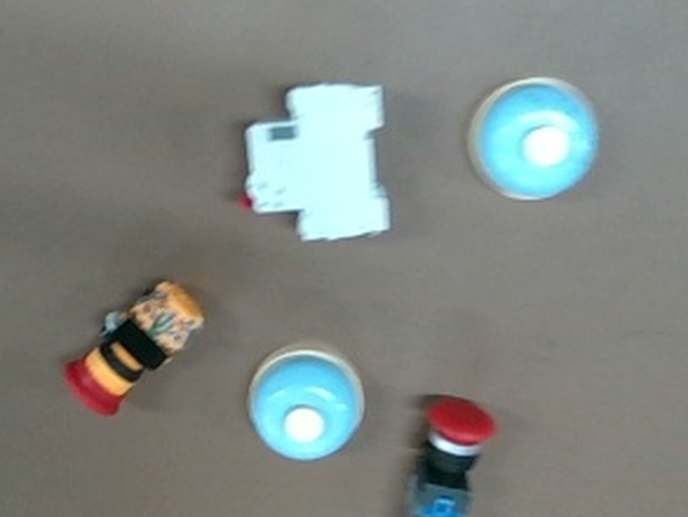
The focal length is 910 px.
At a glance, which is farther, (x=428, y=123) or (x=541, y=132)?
(x=428, y=123)

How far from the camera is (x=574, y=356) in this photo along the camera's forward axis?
51.8 centimetres

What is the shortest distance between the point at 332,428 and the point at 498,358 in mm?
105

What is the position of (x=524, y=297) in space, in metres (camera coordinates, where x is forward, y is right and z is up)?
(0.510, 0.101, -0.022)

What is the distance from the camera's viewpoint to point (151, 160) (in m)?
0.492

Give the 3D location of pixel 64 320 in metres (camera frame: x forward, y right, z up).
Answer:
(0.514, -0.158, -0.035)

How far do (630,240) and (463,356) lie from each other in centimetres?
11.3

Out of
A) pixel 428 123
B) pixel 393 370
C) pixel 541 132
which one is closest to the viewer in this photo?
pixel 541 132

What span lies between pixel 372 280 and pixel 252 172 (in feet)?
0.292

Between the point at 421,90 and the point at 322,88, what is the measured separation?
2.42 inches

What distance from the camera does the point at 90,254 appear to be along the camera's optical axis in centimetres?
50.5

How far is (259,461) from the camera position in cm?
53.4

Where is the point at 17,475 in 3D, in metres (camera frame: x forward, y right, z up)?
(0.537, -0.194, -0.129)

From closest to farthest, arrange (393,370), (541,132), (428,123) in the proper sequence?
(541,132), (428,123), (393,370)

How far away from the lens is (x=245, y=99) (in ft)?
1.590

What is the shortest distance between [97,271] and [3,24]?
139 mm

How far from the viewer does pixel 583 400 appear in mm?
524

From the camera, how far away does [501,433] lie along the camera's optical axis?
0.529 meters

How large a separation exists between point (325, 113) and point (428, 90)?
0.212 ft

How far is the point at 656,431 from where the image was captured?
0.528m

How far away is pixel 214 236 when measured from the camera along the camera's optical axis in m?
0.502

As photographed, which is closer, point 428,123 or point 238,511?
point 428,123

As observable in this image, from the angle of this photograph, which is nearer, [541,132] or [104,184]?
[541,132]
